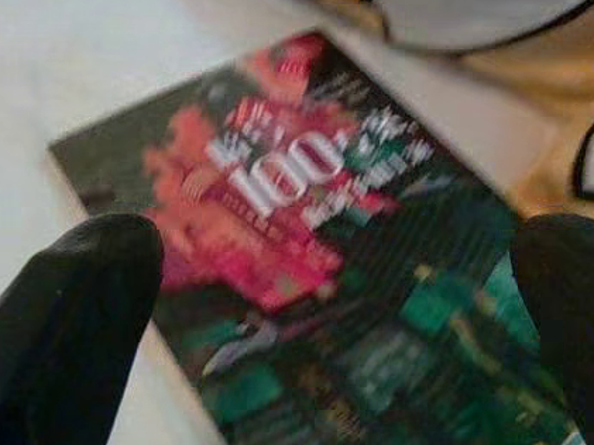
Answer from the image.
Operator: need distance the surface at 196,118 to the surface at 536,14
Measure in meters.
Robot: About 0.153 meters, straight-line.
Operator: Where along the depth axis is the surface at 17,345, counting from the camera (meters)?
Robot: It's 0.063 meters away.
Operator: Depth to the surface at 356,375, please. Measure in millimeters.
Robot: Depth: 192 millimeters.
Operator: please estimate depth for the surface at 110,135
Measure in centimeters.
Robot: It's about 23.7 centimeters away.
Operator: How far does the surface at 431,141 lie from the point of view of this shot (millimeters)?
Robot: Roughly 245 millimeters.
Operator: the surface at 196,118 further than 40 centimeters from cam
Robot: no
